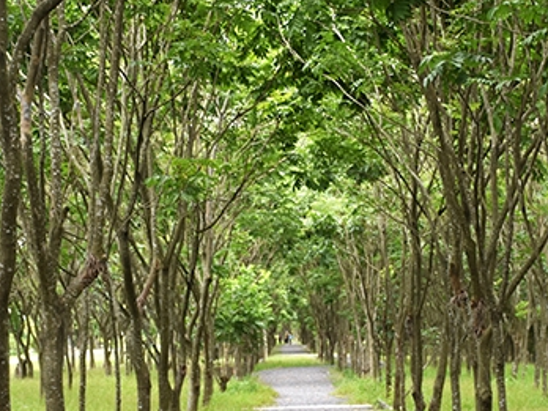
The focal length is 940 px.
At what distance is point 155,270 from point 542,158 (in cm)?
534

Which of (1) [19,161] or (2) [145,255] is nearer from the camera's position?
(1) [19,161]

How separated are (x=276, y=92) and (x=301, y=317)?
5233 cm

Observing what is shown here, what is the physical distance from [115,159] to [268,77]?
3.02 m

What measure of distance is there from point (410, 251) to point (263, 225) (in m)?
4.18

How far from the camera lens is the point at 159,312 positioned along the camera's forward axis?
14.3 m

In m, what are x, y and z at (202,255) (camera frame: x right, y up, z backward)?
(-1.45, -1.04, -19.49)

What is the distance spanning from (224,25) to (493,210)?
3473 mm

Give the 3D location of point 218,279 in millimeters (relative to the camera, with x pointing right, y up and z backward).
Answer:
(-1295, -1741, -22177)

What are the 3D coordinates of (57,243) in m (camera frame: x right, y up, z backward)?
(-1.77, -0.32, -7.93)

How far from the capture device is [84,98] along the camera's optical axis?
32.2ft

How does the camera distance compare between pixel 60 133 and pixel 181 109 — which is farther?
pixel 181 109

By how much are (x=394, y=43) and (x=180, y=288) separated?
32.0 ft

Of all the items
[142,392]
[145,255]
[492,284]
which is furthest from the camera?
[145,255]

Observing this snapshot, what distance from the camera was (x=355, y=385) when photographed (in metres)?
30.1

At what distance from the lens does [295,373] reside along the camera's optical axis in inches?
1740

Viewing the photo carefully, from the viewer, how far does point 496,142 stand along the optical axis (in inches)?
363

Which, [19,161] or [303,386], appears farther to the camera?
[303,386]

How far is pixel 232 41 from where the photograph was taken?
10.5 metres

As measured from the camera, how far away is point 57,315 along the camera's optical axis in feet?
24.8

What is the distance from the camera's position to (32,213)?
23.9 ft

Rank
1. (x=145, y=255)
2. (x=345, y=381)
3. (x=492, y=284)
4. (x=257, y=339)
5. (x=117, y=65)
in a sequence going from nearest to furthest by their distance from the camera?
1. (x=117, y=65)
2. (x=492, y=284)
3. (x=145, y=255)
4. (x=345, y=381)
5. (x=257, y=339)

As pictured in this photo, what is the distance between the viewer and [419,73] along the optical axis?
8.98 metres
